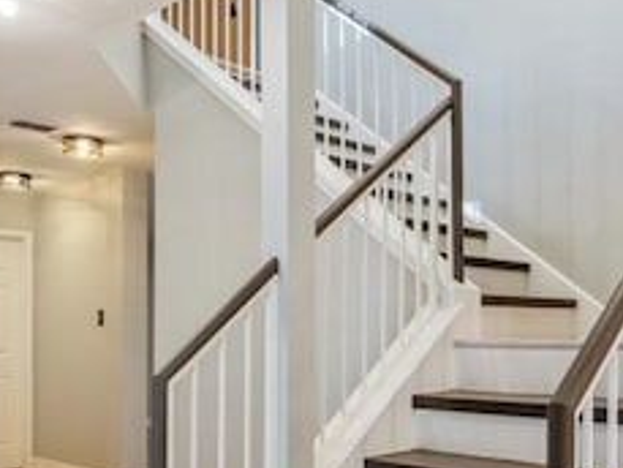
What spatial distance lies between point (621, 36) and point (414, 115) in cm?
106

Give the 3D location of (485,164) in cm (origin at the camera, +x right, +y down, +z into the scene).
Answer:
(92, -35, 438)

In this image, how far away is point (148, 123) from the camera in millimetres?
4881

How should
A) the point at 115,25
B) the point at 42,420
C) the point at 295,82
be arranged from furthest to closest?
1. the point at 42,420
2. the point at 115,25
3. the point at 295,82

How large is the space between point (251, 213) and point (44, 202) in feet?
11.4

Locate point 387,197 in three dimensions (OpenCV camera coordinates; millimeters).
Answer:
(312, -136, 3363)

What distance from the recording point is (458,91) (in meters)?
3.51

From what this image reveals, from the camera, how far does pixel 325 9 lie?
4437mm

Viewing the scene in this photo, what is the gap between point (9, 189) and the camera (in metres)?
6.63

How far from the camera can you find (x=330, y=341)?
3.29 meters

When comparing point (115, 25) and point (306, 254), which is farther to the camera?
point (115, 25)

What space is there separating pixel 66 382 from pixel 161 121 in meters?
2.87

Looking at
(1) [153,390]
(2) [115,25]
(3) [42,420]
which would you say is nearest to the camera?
(1) [153,390]

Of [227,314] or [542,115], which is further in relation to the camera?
[542,115]

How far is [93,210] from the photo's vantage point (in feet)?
20.8

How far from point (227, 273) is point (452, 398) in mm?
1584

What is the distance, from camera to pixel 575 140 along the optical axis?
4026mm

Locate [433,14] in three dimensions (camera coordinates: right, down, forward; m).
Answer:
(0.69, -1.19, 4.75)

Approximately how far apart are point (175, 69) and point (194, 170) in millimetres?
517

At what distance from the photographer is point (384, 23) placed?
16.5 feet

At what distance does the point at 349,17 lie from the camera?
4.06 metres

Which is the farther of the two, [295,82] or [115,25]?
[115,25]

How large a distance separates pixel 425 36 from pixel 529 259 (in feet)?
4.91
